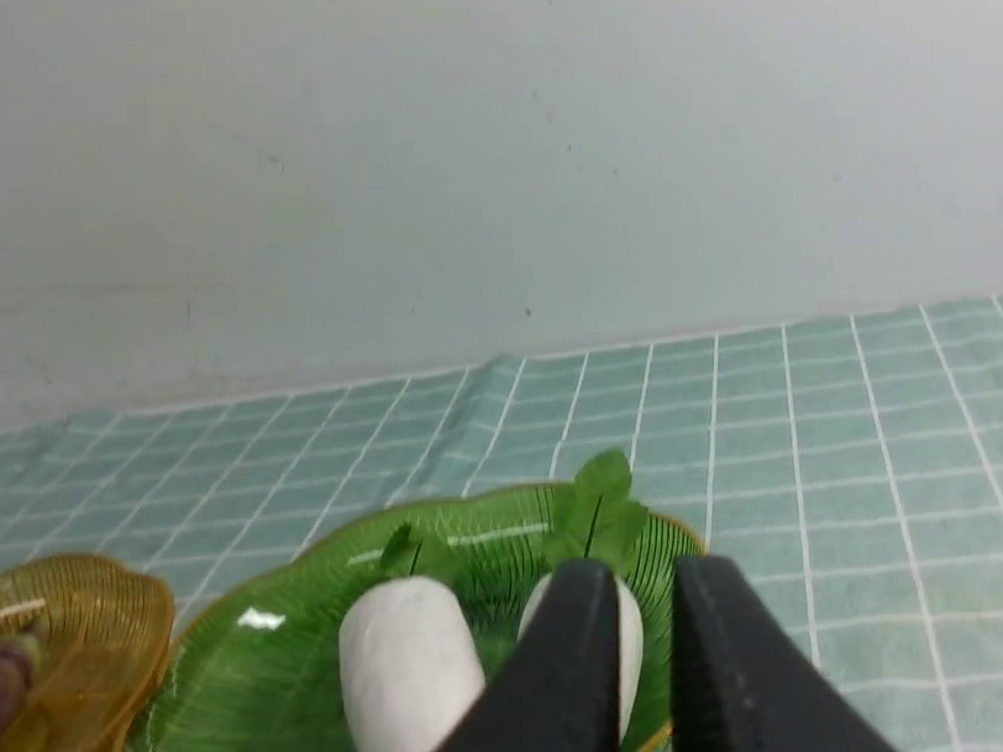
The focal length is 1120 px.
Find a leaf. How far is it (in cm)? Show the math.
Location: (419, 555)
Opposite edges: (383, 549), (459, 557)
Span in pixels = √((459 − 383)² + (557 − 549)²) = 76 px
Physical span ≈ 3.7 cm
Distance = focal length × physical span ÷ span in pixels = 1120 × 3.7 ÷ 76 = 54.5 cm
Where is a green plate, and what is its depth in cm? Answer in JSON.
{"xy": [243, 715], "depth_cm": 50.3}
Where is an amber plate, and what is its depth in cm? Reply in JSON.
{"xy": [106, 604], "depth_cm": 57.4}
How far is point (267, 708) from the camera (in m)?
0.510
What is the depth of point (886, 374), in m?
0.707
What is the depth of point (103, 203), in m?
0.839
